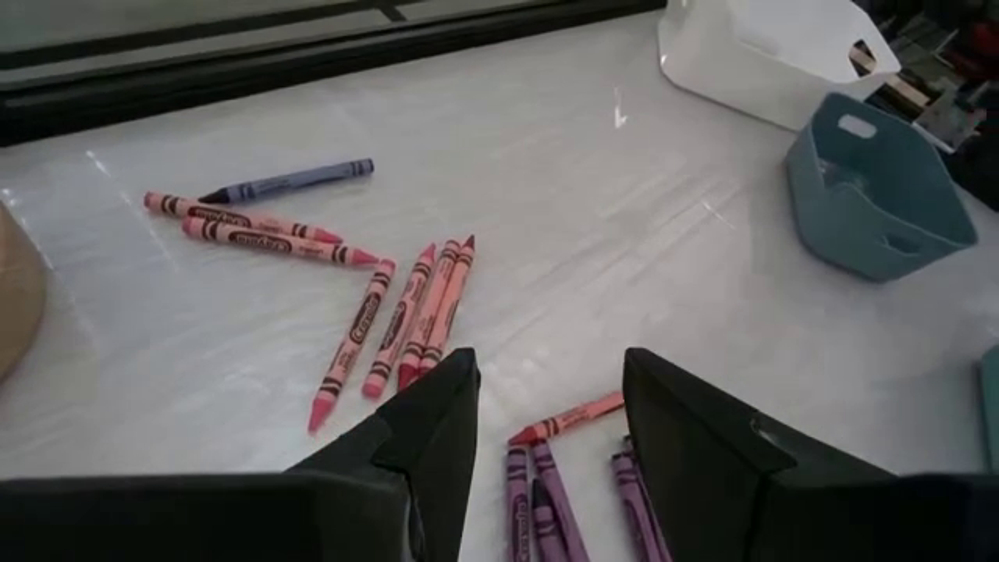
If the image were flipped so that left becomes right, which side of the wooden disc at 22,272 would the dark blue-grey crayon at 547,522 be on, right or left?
left
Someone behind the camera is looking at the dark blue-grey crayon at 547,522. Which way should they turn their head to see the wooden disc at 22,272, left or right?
left
